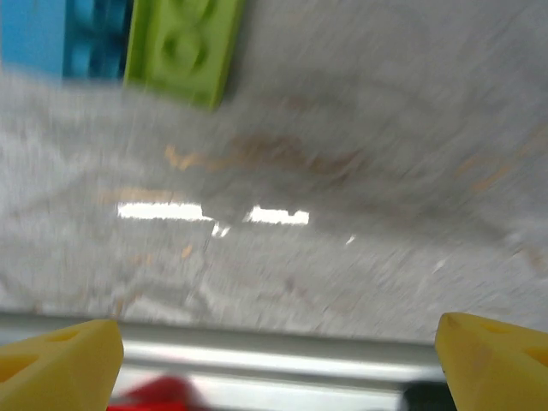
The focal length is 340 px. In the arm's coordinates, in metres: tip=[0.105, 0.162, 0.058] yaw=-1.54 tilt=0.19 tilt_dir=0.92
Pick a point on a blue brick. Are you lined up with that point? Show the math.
Blue brick: at (64, 34)
Where the gripper would land: (296, 251)
Error right in the image: about -0.061 m
Error up in the image: about 0.081 m
Image right, in the arm's axes = (cos(yaw), sin(yaw)) = (cos(-1.54), sin(-1.54)) = (0.031, -1.000)
Image up, in the arm's axes = (-sin(yaw), cos(yaw)) = (1.000, 0.031)
Move = error right * image right + error up * image up = -0.061 * (0.031, -1.000) + 0.081 * (1.000, 0.031) = (0.079, 0.064) m
Target = tip + move = (0.105, 0.162) + (0.079, 0.064) = (0.184, 0.226) m
Length of the move = sqrt(0.079^2 + 0.064^2) = 0.102 m
Lined up (within 0.02 m)? 0.102 >= 0.02, so no
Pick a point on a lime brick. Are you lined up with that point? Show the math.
Lime brick: at (184, 43)
Where the gripper would land: (296, 251)
Error right in the image: about -0.036 m
Error up in the image: about 0.080 m
Image right, in the arm's axes = (cos(yaw), sin(yaw)) = (cos(-1.54), sin(-1.54)) = (0.031, -1.000)
Image up, in the arm's axes = (-sin(yaw), cos(yaw)) = (1.000, 0.031)
Move = error right * image right + error up * image up = -0.036 * (0.031, -1.000) + 0.080 * (1.000, 0.031) = (0.079, 0.038) m
Target = tip + move = (0.105, 0.162) + (0.079, 0.038) = (0.184, 0.200) m
Length of the move = sqrt(0.079^2 + 0.038^2) = 0.088 m
Lined up (within 0.02 m)? 0.088 >= 0.02, so no
